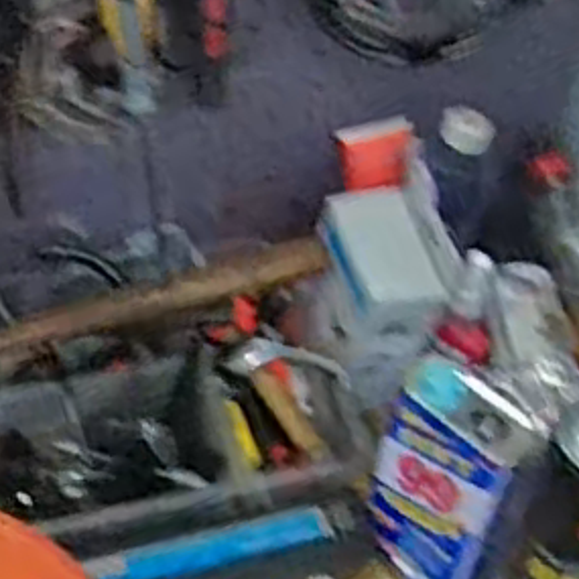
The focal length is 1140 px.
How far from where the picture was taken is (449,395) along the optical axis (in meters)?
0.748

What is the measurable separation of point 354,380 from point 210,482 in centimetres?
14.2

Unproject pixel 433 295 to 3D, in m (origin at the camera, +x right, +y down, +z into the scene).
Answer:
(0.107, 0.004, 0.861)

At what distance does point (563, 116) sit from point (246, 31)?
29.9 centimetres

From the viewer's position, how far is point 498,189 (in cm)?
99.7

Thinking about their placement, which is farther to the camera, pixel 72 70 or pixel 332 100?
pixel 332 100

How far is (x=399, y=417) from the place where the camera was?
0.775 m

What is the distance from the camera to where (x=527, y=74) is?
0.954 metres

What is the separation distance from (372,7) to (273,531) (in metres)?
0.375

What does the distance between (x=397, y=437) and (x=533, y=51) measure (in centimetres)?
36.1

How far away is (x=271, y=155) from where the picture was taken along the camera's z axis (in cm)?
91.5

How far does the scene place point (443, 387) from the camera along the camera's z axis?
0.750 meters

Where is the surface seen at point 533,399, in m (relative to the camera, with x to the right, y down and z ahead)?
(0.180, 0.080, 0.873)

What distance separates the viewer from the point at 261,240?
962 mm

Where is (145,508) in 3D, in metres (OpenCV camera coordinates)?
(-0.103, 0.155, 0.824)

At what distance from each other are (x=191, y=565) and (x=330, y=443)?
5.82 inches

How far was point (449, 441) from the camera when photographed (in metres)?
0.744

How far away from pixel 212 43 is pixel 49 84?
0.118m

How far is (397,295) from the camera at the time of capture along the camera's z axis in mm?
849
